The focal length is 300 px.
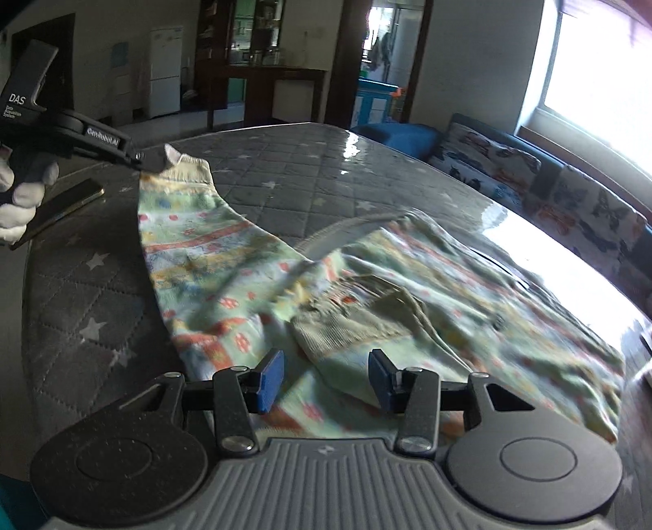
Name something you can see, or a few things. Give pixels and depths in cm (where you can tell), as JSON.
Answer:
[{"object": "cuff", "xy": [186, 165], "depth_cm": 29.7}, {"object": "dark phone", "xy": [61, 208]}, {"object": "grey quilted table", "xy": [310, 163], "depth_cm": 47.1}, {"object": "sleeve", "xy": [196, 261], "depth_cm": 24.5}]

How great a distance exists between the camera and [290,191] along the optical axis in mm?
384

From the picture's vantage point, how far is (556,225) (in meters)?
1.263

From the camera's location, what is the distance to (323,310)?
22.5 centimetres

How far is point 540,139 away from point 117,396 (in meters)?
2.312

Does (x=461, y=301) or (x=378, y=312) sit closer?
(x=378, y=312)

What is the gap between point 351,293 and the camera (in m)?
0.249

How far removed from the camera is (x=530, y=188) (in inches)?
54.41

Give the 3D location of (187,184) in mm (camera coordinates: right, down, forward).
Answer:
(-155, -109, 302)

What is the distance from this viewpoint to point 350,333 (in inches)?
7.86

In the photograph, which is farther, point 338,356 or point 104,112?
point 104,112

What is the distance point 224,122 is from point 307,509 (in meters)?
3.866

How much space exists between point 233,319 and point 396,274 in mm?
154

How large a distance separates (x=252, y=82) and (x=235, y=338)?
3083mm

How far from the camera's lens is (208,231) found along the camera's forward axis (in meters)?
0.281

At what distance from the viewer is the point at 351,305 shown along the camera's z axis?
231 mm

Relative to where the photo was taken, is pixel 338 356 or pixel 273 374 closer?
pixel 273 374

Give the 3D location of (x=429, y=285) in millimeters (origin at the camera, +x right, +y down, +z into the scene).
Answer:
(98, 3, 277)
